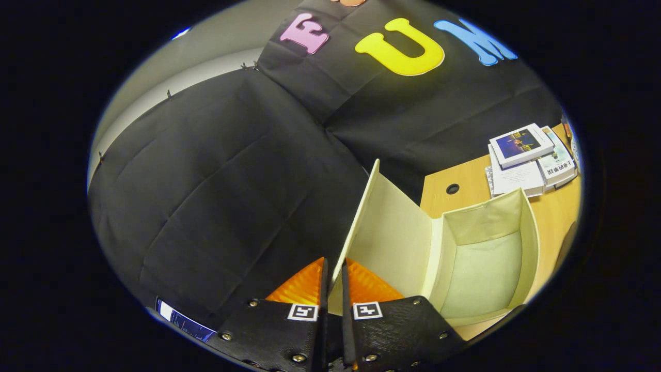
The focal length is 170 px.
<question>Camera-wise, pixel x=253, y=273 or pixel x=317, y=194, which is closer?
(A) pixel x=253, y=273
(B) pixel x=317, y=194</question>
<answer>(A)</answer>
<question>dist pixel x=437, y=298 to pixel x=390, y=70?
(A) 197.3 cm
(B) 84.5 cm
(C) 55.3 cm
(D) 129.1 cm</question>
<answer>(B)</answer>
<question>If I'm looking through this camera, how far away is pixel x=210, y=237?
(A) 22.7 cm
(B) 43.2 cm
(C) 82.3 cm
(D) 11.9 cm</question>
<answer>(B)</answer>
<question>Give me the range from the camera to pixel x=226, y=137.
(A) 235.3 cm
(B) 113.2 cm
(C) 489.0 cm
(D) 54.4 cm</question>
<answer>(D)</answer>
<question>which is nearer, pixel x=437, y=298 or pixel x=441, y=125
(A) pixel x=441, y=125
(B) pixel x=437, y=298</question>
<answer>(B)</answer>
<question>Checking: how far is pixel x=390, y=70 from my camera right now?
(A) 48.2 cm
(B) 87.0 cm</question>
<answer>(A)</answer>
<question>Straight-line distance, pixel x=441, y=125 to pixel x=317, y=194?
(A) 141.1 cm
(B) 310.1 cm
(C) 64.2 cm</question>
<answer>(C)</answer>
